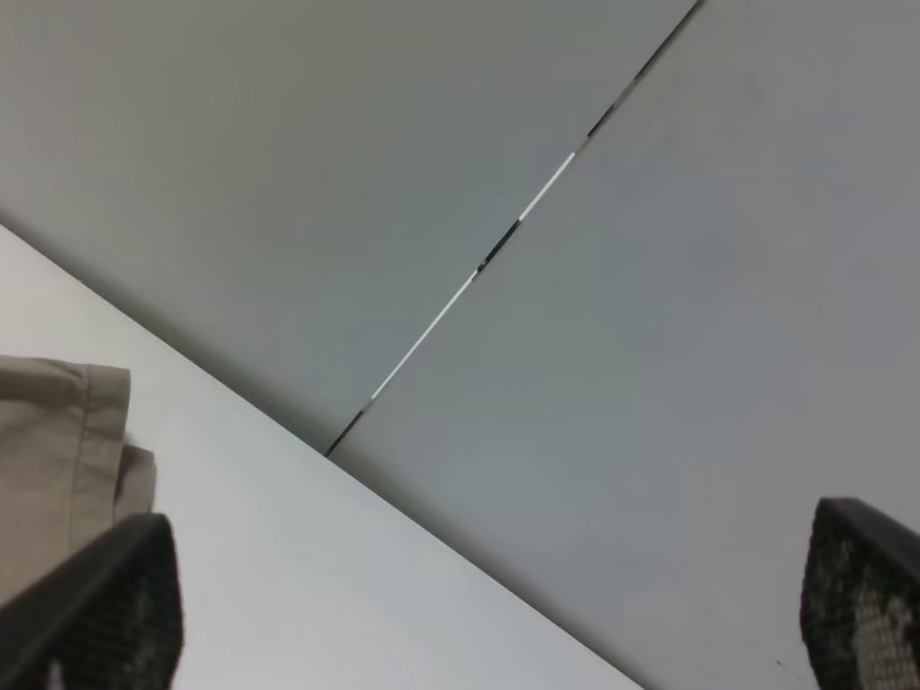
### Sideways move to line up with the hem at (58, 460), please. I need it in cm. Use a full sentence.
The TCP must translate sideways to align with the hem at (58, 460), by 22.1 cm left.

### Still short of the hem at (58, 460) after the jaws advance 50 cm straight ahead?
no

